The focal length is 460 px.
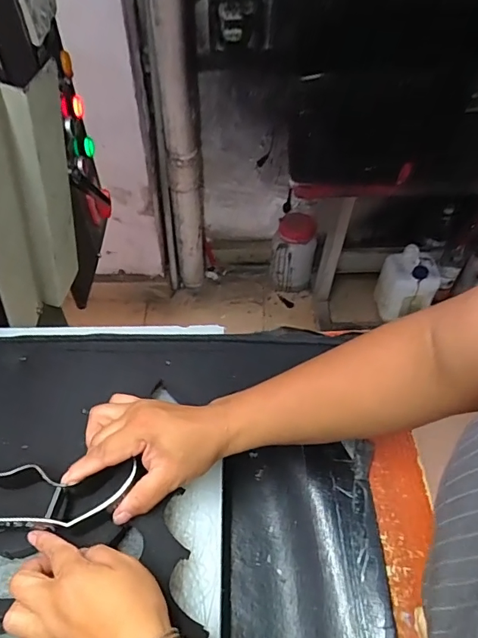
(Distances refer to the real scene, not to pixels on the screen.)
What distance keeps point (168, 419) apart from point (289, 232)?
158.4 cm

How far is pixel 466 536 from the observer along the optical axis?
248 millimetres

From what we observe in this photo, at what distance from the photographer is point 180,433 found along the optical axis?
1.217 ft

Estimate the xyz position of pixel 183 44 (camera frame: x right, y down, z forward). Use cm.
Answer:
(-17.1, -74.3, 148.2)

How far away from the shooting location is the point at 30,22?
0.620 m

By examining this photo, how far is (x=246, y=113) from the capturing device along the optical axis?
171.7cm

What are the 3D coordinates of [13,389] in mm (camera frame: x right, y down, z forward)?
(-233, 76, 450)

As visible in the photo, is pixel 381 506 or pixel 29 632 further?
pixel 381 506

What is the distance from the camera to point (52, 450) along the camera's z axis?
403 mm

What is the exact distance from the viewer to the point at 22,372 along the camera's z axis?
467mm

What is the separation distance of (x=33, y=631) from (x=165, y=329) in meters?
0.325

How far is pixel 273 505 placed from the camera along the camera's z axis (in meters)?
0.432

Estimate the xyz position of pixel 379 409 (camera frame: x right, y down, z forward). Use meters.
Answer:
(0.119, 0.083, 0.402)

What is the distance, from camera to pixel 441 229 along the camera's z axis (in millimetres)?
2010

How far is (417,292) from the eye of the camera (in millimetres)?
1785

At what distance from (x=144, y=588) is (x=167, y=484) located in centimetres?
8.4

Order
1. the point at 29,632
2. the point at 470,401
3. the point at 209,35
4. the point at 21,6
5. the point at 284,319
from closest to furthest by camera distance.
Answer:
the point at 29,632 < the point at 470,401 < the point at 21,6 < the point at 209,35 < the point at 284,319

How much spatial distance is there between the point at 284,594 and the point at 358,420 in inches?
6.63

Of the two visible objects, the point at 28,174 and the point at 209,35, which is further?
the point at 209,35

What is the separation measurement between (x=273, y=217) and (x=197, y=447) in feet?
5.679

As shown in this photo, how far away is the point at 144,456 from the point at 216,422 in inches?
2.67

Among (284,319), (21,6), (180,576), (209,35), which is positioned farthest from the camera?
(284,319)

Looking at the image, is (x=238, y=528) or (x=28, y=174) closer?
(x=238, y=528)
